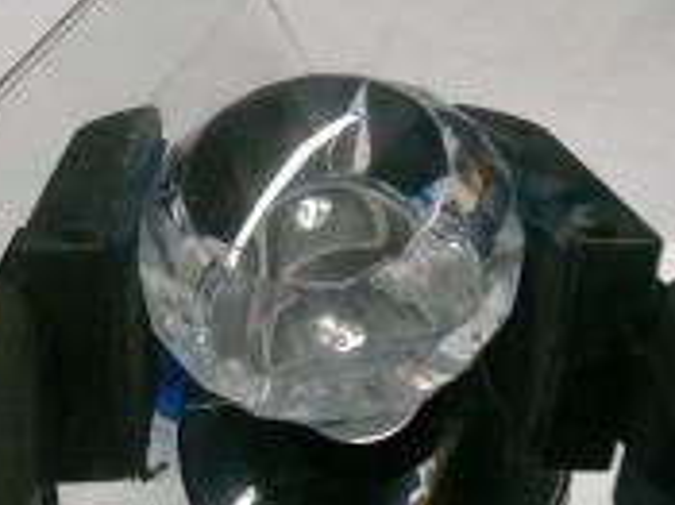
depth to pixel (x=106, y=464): 8.6 cm
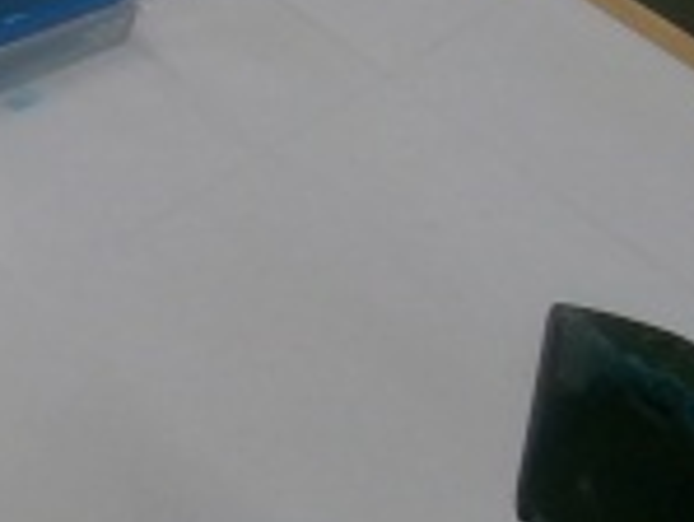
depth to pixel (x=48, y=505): 16.0 cm
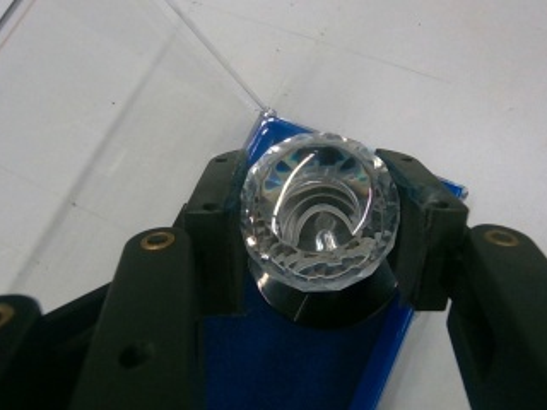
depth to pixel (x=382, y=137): 15.9 cm
